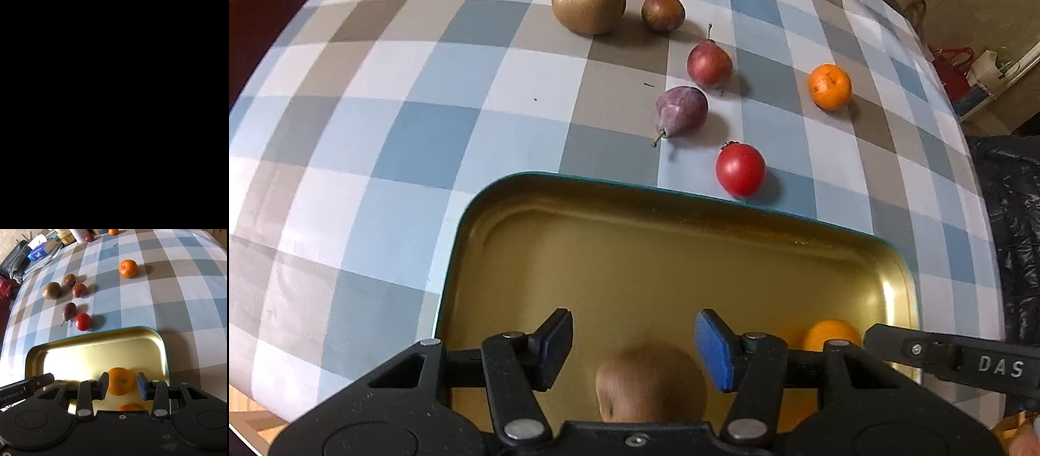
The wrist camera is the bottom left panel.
Prompt: I'm trying to figure out if the surface at (22, 319) or the surface at (173, 370) is closer to the camera. Which?
Response: the surface at (173, 370)

Prompt: I'm trying to figure out if the surface at (15, 370) or the blue tissue pack located at (37, 255) is closer to the camera. Which?
Response: the surface at (15, 370)

Prompt: I'm trying to figure out if the surface at (141, 408) or the surface at (93, 360) is closer to the camera. Which?
Response: the surface at (141, 408)

Prompt: Between the surface at (173, 370) and the blue tissue pack located at (37, 255), what's the distance? Measure in cm.
Response: 79.4 centimeters

Prompt: What's the camera's distance to the surface at (214, 251)? Measure in cm.
Response: 21.5 centimeters

